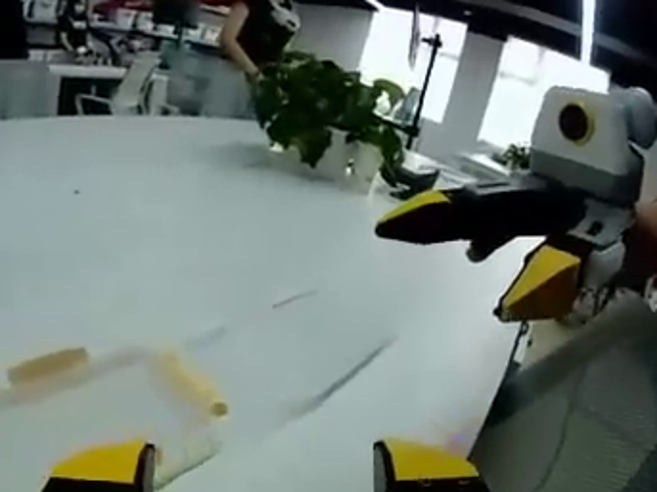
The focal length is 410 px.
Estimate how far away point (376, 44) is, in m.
5.782
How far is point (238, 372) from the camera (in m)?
0.321
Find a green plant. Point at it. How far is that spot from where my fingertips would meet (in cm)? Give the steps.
Where the fingertips would meet: pixel (274, 411), depth: about 12.4 cm
Green plant: pixel (305, 98), depth: about 84.3 cm
Forward = object depth - fingertip depth = 84.3 - 12.4 = 71.9 cm
Right of the fingertips: about 5.3 cm
Down from the fingertips: about -39.2 cm
Distance = sqrt(forward^2 + right^2 + down^2) = sqrt(71.9^2 + 5.3^2 + (-39.2)^2) = 82.1 cm
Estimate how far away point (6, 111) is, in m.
1.128
